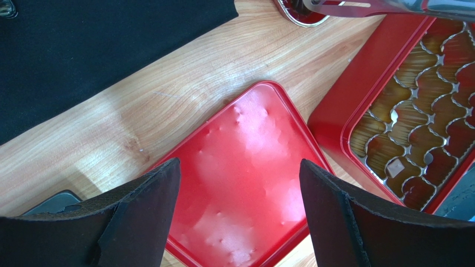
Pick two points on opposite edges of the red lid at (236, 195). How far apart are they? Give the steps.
Physical span ≈ 19.2 cm
Edge pixels: (168, 250), (312, 136)
Span in pixels = √((312 - 168)² + (250 - 136)²) = 184 px
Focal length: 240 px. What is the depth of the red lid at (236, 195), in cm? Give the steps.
Distance from the camera = focal length × physical span / span in pixels = 240 × 19.2 / 184 = 25.0 cm
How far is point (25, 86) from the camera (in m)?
0.17
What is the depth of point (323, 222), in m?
0.10
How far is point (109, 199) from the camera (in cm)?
8.3
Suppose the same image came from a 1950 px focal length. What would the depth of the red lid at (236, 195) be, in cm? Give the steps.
Distance from the camera = focal length × physical span / span in pixels = 1950 × 19.2 / 184 = 203.5 cm
